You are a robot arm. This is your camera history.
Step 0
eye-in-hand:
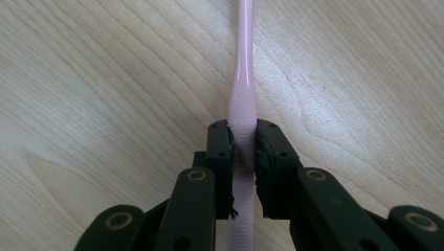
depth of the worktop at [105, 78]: 12.5 cm
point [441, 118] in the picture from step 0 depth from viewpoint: 12.1 cm
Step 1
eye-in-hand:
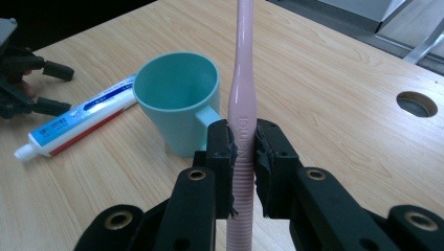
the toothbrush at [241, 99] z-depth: 9.5 cm
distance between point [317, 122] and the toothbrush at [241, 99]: 24.7 cm
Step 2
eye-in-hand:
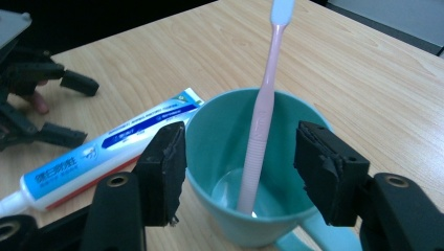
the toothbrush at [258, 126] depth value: 14.4 cm
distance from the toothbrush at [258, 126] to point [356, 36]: 32.6 cm
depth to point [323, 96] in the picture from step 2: 28.3 cm
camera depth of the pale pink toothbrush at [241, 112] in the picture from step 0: 9.4 cm
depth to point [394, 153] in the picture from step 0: 12.4 cm
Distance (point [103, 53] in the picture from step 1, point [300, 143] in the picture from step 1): 38.5 cm
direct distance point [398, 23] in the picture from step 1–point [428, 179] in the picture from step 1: 164.8 cm
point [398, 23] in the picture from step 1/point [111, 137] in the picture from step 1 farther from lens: point [398, 23] in the picture from step 1
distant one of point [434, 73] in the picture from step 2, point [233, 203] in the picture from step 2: point [434, 73] in the picture from step 2
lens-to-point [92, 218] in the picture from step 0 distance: 13.4 cm
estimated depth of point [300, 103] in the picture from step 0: 12.3 cm
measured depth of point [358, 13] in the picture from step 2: 140.1 cm
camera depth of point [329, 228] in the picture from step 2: 10.5 cm
